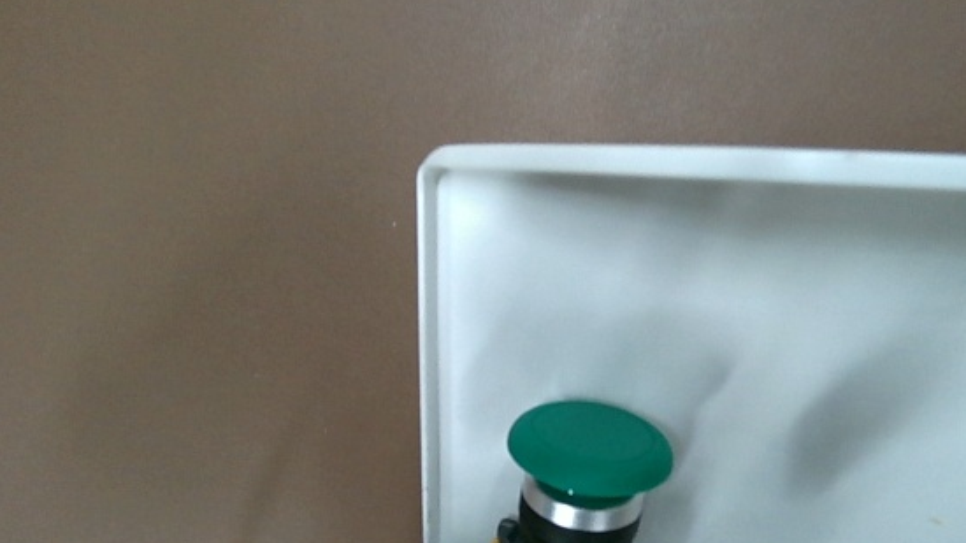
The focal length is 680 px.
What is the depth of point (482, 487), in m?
0.261
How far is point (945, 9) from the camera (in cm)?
20.9
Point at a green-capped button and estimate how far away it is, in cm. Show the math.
Position in the image: (587, 450)
Opposite edges: (511, 454), (671, 454)
Size in the image = 671 − 511 = 160 px
Real size ≈ 4.8 cm
Depth = focal length × real size ÷ size in the image = 680 × 4.8 ÷ 160 = 20.4 cm
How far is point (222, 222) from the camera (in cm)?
25.7
